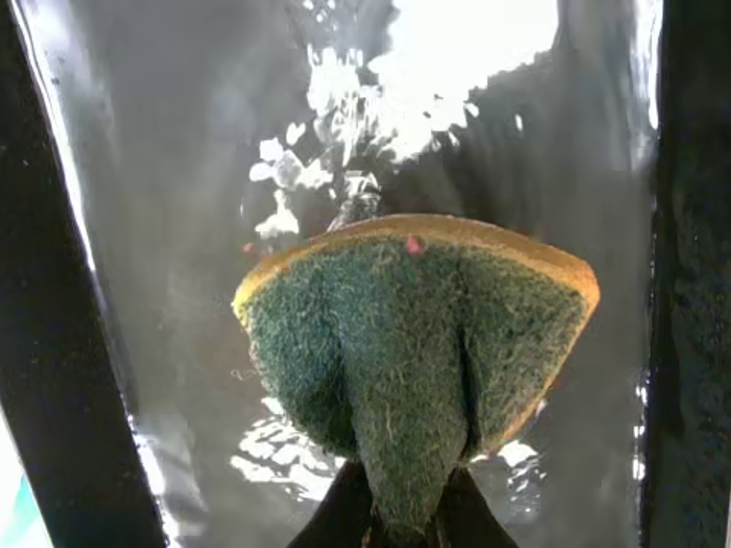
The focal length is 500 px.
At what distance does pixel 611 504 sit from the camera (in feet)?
0.543

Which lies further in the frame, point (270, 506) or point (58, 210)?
point (270, 506)

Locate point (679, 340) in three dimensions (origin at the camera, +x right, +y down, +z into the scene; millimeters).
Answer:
(88, 19, 131)

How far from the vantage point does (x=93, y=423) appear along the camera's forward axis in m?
0.165

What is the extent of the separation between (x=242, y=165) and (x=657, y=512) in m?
0.171

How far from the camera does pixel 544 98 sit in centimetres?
13.1

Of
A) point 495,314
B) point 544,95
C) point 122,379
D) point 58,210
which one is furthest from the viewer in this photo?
point 122,379

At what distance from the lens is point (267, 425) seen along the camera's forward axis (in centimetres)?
17.3

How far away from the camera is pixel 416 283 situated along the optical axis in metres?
0.074

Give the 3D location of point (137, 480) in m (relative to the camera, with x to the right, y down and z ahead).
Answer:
(-0.081, 0.074, 0.183)

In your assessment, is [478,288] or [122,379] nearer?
[478,288]

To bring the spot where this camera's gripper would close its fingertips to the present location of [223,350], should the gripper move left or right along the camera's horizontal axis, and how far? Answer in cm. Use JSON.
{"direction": "left", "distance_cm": 5.3}

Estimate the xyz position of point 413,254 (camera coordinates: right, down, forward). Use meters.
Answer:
(0.007, -0.003, 0.075)

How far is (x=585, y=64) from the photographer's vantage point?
127 mm

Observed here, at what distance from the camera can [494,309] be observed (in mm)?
75

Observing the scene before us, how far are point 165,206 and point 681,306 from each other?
152 mm

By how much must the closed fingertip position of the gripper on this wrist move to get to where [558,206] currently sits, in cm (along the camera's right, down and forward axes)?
(4.9, -5.4, 4.5)

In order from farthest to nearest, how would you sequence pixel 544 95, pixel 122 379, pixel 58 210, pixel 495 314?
pixel 122 379 → pixel 58 210 → pixel 544 95 → pixel 495 314

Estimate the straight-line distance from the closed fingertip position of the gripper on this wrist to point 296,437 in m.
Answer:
0.087

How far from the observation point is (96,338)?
0.543 feet

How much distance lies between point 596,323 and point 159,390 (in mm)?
146

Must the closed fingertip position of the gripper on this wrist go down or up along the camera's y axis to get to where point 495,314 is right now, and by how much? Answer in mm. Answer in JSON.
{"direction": "up", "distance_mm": 28}

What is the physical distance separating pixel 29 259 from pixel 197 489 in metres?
0.098

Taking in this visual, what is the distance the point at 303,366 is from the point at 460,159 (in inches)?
3.26

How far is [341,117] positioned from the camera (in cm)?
14.0

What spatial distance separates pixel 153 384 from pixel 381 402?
127 mm

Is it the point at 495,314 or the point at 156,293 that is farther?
the point at 156,293
